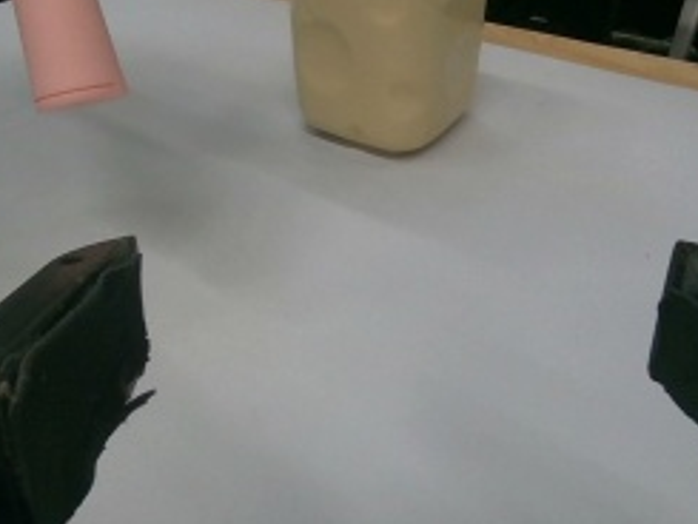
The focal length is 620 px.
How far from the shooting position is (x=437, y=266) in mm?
263

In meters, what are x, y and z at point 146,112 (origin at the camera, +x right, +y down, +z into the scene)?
(-0.126, -0.094, 0.380)

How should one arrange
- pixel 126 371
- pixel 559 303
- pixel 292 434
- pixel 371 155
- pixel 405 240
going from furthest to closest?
pixel 371 155 > pixel 405 240 > pixel 559 303 > pixel 292 434 > pixel 126 371

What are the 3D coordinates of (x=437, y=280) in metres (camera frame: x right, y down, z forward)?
(0.036, 0.007, 0.255)

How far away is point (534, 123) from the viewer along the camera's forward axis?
1.165ft

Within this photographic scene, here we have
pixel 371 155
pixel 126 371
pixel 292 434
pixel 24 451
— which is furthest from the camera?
pixel 371 155

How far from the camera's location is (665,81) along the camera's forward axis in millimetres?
433

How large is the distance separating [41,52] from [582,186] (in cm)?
24.3

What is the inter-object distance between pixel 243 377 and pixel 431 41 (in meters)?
0.177

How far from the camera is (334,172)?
32.1 centimetres

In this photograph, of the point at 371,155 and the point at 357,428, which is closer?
the point at 357,428

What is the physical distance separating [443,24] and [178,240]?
159 millimetres

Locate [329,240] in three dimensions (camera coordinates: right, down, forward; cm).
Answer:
(-0.9, -1.0, 27.6)

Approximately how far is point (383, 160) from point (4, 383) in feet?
0.919

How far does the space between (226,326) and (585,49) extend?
15.42 inches

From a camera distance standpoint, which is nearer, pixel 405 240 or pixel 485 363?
pixel 485 363

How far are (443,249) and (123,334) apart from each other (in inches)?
7.93

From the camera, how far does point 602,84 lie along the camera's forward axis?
395 mm

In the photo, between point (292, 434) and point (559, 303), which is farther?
point (559, 303)

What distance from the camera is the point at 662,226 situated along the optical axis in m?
0.279

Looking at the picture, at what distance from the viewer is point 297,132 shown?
13.93 inches

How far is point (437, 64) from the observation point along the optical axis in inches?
11.76

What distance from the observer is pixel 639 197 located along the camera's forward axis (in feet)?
0.972
